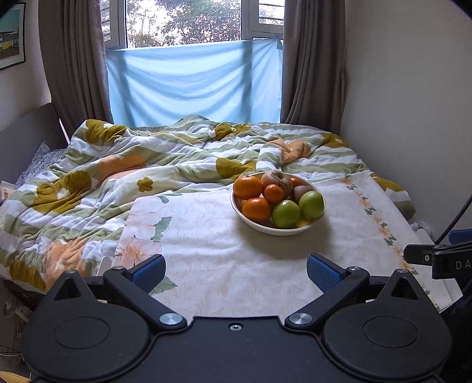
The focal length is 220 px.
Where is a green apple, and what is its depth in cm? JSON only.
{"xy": [286, 213], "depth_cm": 37.7}
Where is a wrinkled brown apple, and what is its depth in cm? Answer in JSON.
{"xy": [277, 177], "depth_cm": 43.5}
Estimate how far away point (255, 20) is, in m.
1.106
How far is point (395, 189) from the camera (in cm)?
64.7
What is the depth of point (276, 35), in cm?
118.5
